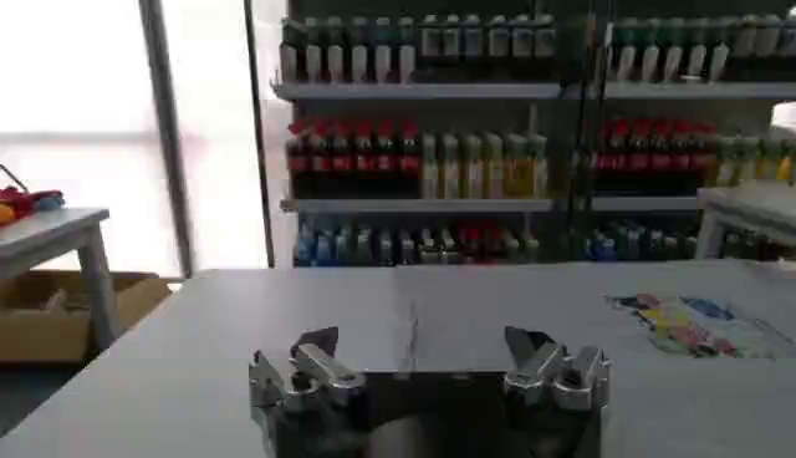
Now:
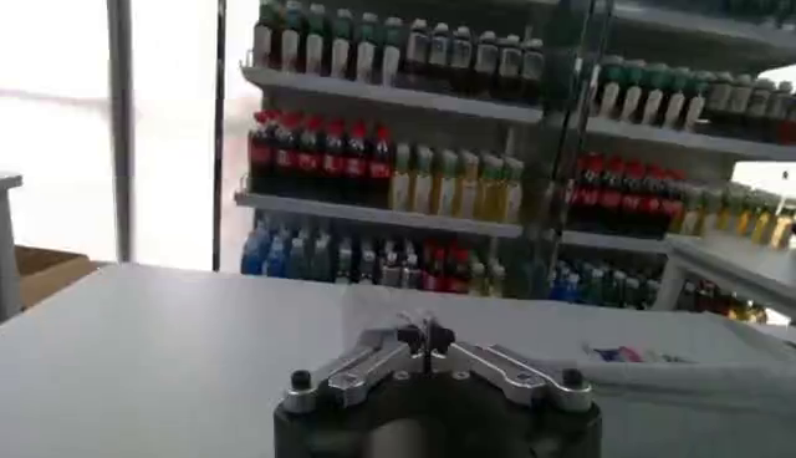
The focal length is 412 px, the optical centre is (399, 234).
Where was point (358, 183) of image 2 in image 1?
[390, 178]
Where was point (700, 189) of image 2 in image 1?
[733, 139]
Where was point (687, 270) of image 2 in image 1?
[725, 223]
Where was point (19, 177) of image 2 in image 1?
[107, 210]
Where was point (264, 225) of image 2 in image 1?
[308, 228]
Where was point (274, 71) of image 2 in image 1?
[301, 85]
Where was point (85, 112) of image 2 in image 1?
[138, 145]
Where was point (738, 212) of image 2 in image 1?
[777, 157]
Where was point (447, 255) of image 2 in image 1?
[481, 236]
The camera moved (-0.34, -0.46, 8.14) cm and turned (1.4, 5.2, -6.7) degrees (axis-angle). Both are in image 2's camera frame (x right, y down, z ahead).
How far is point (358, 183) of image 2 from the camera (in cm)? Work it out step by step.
In image 1: (390, 178)
Lens distortion: small
With the camera's turn undone = (390, 178) rotated by (-1.4, -5.2, 6.7) degrees = (359, 185)
Disparity in y = 185 - 183 = 2 px, too small to triangulate
Estimated depth ~ 126.0 cm
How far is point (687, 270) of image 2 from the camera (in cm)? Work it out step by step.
In image 1: (725, 223)
Lens distortion: small
With the camera's turn undone = (725, 223) rotated by (-1.4, -5.2, 6.7) degrees = (667, 267)
Disparity in x = 667 - 687 = -20 px
Pixels from centre = 667 - 399 = 268 px
Depth = (focal length * move right - pixels from centre * move ahead) / disparity = (412 * (-0.34) - 268 * 8.14) / (-20) = (-140.08 - 2181.52) / (-20) = -2321.6 / (-20) = 116.1 cm
